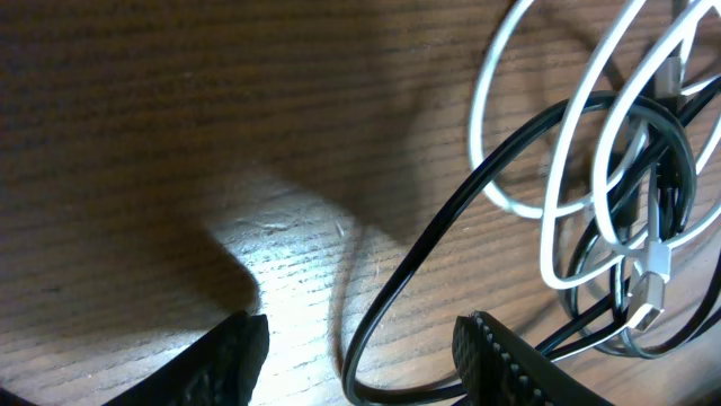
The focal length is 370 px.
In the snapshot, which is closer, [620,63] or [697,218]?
[620,63]

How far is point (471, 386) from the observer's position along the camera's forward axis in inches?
3.58

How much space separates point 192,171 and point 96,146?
0.70 inches

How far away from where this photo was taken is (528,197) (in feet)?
0.412

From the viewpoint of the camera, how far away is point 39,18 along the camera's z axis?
61 millimetres

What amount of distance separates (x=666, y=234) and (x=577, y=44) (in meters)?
0.084

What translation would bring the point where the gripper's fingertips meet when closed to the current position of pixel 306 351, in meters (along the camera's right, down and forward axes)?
(-0.017, 0.012, 0.018)

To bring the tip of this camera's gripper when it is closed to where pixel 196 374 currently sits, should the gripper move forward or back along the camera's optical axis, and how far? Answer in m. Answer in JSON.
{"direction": "back", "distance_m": 0.032}

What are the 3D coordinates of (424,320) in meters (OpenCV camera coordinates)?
(0.021, 0.041, 0.129)

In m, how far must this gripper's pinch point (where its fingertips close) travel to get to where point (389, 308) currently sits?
0.026

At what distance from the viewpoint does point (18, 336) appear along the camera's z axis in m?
0.079

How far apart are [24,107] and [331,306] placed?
0.083 meters

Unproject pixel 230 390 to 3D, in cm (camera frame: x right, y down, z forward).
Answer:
(-2.9, 4.1, 7.9)

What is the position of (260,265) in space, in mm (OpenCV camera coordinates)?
(-27, 16, 95)

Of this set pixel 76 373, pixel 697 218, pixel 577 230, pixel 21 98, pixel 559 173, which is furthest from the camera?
pixel 697 218

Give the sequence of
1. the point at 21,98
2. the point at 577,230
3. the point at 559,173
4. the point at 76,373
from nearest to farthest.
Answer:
the point at 21,98 → the point at 76,373 → the point at 559,173 → the point at 577,230

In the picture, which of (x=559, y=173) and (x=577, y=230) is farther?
(x=577, y=230)

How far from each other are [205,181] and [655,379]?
1.016 feet

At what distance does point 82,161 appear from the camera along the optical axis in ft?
0.233

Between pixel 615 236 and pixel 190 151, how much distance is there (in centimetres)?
14.1

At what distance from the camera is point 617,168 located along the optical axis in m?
0.132

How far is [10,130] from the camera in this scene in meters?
0.065

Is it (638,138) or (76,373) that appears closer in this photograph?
(76,373)

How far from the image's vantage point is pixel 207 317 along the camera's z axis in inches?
3.74

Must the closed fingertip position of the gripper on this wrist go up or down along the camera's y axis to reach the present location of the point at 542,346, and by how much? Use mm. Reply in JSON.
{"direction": "down", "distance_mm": 29}

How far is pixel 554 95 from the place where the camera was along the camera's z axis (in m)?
0.112
